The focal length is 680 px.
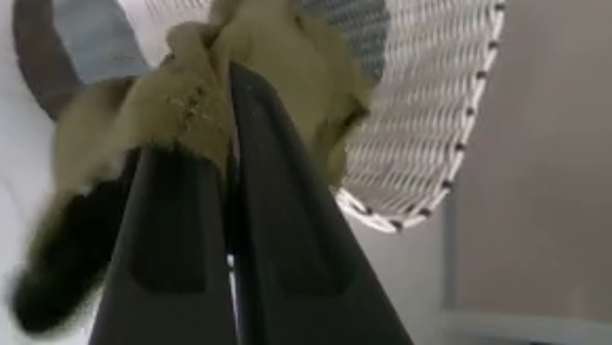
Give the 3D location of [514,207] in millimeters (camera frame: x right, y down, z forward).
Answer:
(306, 49, 1146)

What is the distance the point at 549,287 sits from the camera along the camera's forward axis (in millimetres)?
1099

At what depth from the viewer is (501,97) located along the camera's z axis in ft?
3.84

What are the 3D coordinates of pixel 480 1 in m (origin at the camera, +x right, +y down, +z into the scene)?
(0.153, -0.155, 0.651)

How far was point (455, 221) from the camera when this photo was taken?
1211 millimetres

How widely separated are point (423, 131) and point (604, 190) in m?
0.52

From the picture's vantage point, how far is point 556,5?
1.13 m

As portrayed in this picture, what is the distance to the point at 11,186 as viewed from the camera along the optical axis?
0.80 metres

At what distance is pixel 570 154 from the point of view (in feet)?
3.60

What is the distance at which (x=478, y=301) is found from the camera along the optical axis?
1176mm

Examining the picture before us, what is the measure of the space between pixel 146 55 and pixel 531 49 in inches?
29.89

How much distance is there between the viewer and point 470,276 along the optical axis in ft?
3.89

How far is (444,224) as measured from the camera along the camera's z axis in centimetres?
121.9

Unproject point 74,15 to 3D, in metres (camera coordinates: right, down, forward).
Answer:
(-0.223, -0.151, 0.630)
